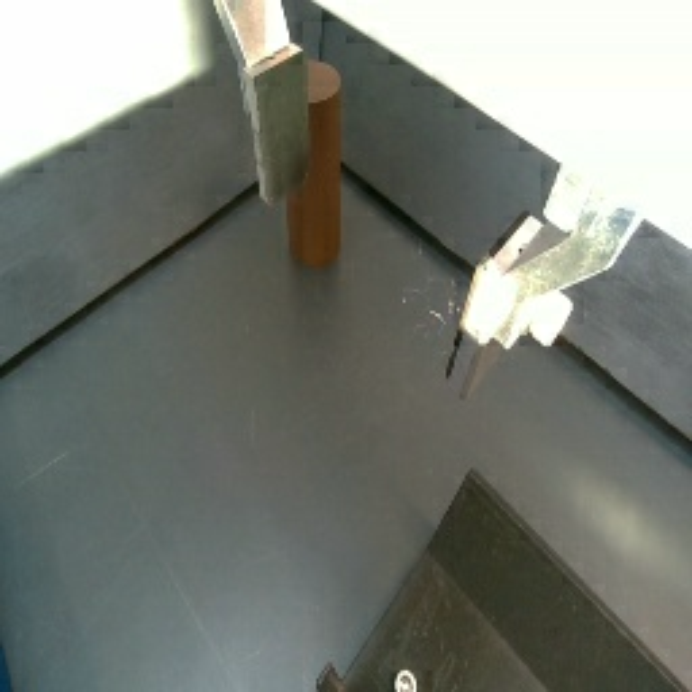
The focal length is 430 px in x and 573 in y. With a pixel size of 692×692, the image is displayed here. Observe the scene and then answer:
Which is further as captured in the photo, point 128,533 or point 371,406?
point 371,406

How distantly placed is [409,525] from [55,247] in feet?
0.883

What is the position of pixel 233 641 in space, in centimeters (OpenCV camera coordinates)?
(-5.1, 10.8, 20.7)

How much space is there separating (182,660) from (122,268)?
20.9cm

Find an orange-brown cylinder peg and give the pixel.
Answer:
(314,168)

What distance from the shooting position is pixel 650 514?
0.238 m

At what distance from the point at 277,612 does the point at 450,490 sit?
0.352ft

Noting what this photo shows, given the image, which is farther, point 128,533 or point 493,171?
point 493,171

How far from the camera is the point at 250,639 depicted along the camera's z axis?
207 millimetres

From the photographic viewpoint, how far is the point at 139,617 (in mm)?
212

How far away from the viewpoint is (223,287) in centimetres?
31.7

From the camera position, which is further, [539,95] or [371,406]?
[371,406]

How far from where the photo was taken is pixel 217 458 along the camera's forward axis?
252 mm

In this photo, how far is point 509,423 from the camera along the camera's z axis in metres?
0.265

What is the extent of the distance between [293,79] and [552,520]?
0.220 meters

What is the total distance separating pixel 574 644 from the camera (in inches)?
7.28

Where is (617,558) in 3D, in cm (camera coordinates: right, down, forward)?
(15.1, 8.5, 22.6)

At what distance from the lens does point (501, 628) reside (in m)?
0.201
